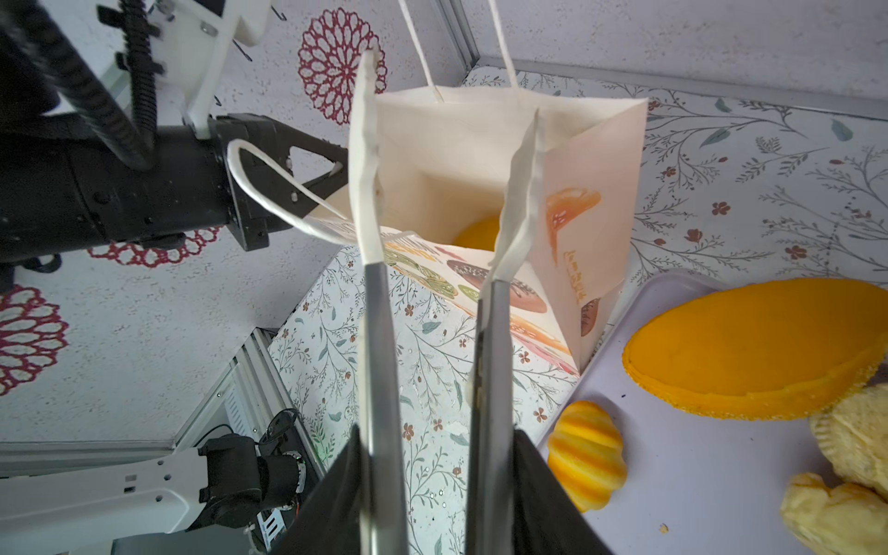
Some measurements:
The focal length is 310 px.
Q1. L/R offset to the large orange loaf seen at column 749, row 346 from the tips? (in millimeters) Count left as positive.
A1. -250

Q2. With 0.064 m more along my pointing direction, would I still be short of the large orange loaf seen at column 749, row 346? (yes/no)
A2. yes

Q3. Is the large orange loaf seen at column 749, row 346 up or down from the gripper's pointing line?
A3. down

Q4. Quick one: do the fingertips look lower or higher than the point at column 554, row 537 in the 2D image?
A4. higher

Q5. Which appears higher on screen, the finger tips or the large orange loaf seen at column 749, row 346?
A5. the large orange loaf seen at column 749, row 346

